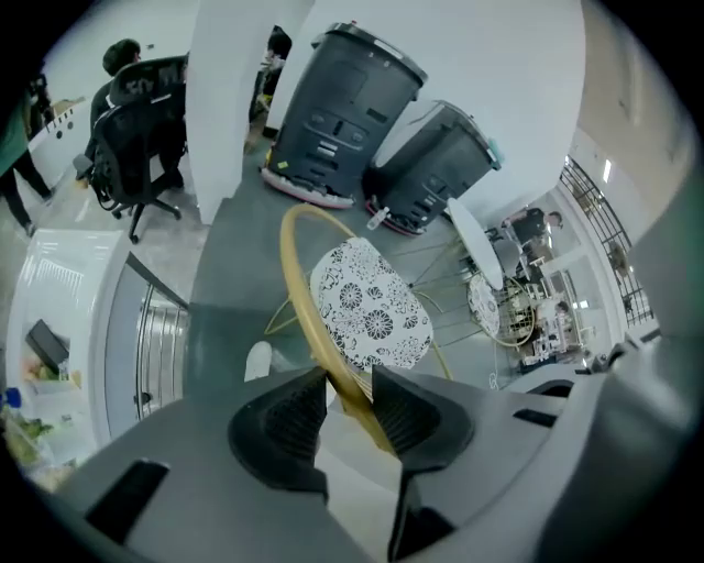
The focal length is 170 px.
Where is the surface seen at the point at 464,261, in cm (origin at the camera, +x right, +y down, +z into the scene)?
(169.0, -33.0, 220.4)

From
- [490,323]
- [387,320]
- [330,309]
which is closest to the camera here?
[330,309]

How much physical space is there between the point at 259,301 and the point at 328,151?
905 millimetres

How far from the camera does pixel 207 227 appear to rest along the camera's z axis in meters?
0.937

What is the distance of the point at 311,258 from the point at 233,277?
0.441 m

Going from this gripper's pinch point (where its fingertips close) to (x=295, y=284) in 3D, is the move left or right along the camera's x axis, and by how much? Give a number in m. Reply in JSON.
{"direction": "left", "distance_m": 0.046}

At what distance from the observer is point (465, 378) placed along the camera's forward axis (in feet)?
4.408

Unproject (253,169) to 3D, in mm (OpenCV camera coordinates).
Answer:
(-723, -838, 986)

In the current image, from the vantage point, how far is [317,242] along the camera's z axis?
3.404ft

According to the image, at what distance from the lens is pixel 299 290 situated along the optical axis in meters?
0.108

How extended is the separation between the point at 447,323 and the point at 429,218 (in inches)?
39.64

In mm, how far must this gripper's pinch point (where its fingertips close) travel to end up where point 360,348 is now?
304

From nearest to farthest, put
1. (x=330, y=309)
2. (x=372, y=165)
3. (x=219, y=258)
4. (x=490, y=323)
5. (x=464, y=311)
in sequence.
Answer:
(x=330, y=309) → (x=219, y=258) → (x=490, y=323) → (x=372, y=165) → (x=464, y=311)

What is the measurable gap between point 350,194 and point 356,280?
975 millimetres

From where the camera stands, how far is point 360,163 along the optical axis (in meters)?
0.910

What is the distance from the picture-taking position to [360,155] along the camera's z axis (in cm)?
85.2

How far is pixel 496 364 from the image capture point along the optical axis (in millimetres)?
1770

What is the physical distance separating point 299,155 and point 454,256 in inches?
84.26

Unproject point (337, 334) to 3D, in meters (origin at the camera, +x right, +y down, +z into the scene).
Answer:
(-0.033, 0.118, 0.370)

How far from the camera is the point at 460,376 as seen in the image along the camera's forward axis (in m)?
1.312

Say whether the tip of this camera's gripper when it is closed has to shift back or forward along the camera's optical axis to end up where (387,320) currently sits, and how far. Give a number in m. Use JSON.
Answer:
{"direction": "forward", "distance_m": 0.376}

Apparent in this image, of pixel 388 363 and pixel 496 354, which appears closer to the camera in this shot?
pixel 388 363

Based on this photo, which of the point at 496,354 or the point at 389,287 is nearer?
the point at 389,287

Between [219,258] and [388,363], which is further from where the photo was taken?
[219,258]

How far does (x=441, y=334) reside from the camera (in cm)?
134.8

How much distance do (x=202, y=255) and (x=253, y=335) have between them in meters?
0.477

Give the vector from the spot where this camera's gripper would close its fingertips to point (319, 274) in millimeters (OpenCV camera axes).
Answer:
(-84, -74, 282)
